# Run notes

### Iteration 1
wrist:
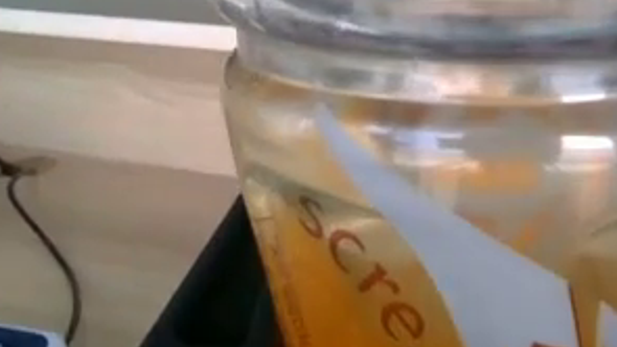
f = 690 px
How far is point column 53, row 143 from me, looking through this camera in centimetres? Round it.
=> 71
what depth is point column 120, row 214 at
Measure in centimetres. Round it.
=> 58

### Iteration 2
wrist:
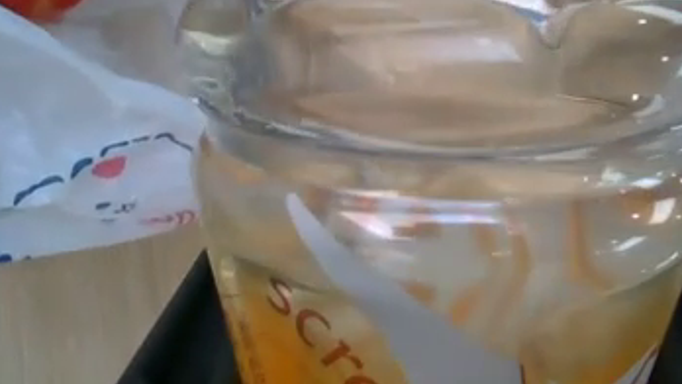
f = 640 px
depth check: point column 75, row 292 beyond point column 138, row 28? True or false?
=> False.
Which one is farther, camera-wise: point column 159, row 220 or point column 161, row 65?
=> point column 161, row 65

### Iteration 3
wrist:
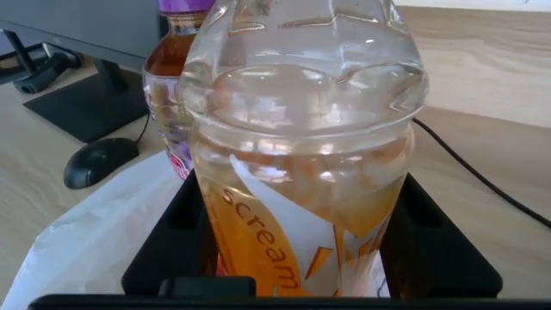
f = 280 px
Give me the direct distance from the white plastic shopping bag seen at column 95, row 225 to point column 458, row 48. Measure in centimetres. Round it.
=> 41
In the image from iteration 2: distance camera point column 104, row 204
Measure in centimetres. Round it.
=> 20

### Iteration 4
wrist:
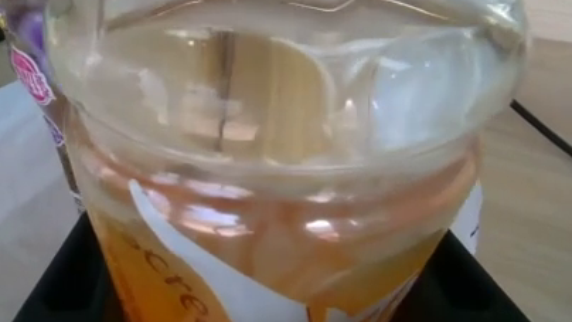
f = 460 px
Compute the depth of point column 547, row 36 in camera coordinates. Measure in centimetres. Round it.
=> 40

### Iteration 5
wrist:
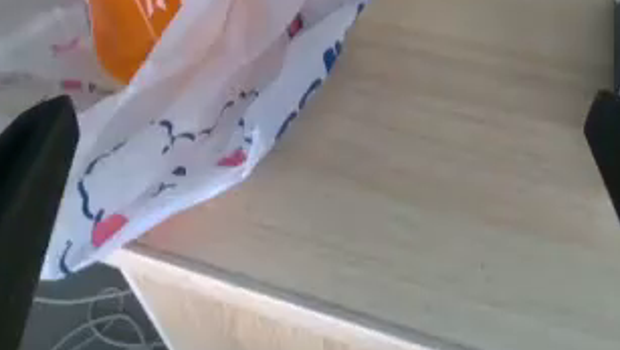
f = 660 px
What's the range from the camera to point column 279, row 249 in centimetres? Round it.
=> 22
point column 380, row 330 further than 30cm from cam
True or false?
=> False.
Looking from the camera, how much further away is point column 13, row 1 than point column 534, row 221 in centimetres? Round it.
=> 8
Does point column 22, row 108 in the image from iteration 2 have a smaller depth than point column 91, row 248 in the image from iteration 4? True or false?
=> False.
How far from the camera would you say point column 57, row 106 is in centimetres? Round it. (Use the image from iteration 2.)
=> 18

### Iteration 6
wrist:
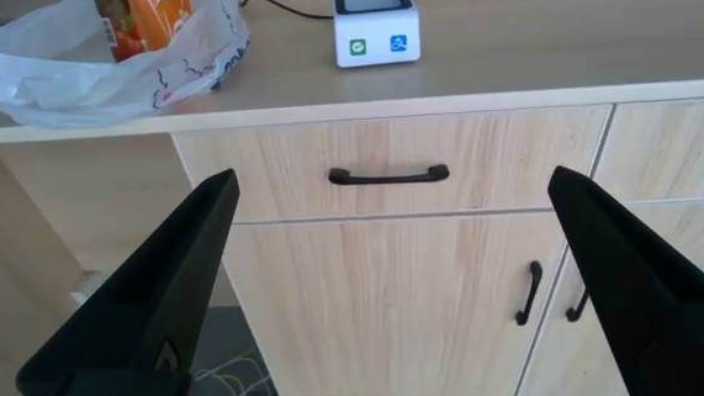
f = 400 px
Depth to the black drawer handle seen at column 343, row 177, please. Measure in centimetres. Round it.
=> 41
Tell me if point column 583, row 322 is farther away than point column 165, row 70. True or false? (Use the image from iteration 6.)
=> True.
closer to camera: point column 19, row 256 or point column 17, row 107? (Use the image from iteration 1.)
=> point column 19, row 256
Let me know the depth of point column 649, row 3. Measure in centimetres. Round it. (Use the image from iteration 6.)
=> 51
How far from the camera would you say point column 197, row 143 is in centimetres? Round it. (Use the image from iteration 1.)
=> 62
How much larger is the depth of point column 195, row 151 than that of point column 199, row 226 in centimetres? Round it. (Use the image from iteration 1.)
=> 8
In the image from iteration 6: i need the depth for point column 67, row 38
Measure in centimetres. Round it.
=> 46
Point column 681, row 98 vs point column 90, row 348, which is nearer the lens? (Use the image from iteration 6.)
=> point column 90, row 348
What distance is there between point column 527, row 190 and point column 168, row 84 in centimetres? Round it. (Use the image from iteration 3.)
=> 33
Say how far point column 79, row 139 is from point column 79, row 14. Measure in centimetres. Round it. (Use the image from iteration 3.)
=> 17
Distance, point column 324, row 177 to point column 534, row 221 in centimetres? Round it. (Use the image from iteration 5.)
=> 7
